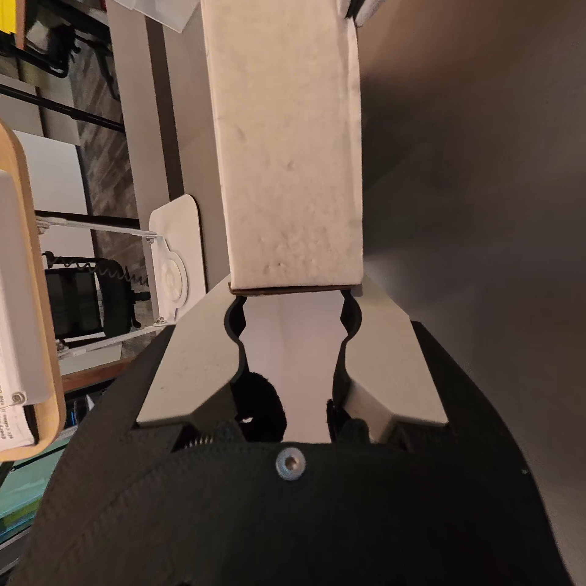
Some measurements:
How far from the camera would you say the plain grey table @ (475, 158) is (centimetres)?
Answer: 13.0
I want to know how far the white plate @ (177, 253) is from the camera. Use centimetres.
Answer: 36.1
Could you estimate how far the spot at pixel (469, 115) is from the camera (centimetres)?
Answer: 13.0
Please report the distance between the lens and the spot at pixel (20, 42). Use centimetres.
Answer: 155.1
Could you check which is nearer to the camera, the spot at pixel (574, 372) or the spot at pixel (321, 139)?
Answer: spot at pixel (321, 139)
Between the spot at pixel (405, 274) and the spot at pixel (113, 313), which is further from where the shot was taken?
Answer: spot at pixel (113, 313)
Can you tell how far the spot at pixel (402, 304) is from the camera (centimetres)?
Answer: 16.4
